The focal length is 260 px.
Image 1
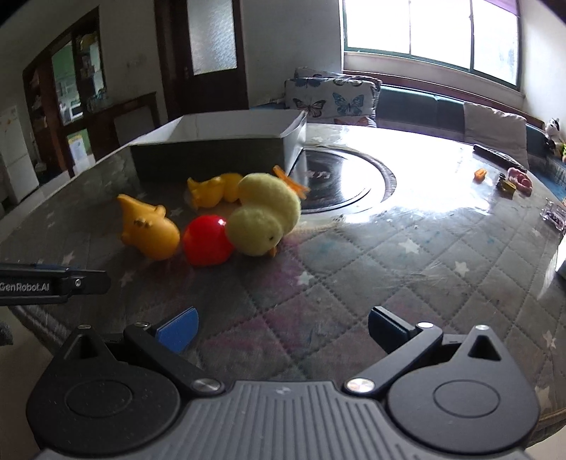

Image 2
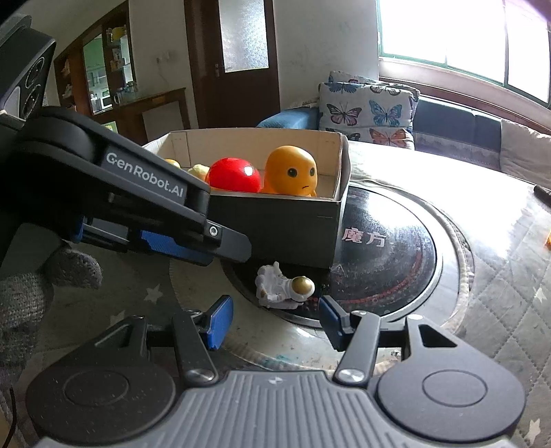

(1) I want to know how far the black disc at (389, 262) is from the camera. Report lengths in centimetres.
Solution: 22.6 cm
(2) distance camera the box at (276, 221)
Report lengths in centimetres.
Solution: 20.2 cm
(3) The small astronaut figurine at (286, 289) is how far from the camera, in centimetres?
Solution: 18.3 cm
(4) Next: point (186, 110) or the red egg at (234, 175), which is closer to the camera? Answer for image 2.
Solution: The red egg at (234, 175)
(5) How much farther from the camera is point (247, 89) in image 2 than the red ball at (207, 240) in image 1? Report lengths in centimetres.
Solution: 183.5 cm
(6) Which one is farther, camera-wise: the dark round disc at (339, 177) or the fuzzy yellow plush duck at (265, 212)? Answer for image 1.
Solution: The dark round disc
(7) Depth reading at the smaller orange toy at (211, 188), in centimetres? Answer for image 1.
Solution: 29.9 cm
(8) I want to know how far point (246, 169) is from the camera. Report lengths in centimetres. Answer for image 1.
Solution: 36.2 cm
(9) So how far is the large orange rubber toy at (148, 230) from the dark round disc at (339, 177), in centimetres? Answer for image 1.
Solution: 28.2 cm
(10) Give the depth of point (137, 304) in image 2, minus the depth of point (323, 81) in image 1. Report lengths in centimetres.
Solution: -127.5 cm
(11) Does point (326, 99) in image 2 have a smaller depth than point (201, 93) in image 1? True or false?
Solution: True
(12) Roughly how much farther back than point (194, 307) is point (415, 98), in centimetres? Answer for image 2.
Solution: 106.0 cm
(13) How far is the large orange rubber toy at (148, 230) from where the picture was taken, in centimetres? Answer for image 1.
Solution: 21.1 cm
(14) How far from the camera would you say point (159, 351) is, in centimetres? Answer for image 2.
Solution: 14.7 cm
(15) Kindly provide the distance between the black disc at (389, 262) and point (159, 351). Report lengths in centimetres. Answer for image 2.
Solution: 20.8 cm
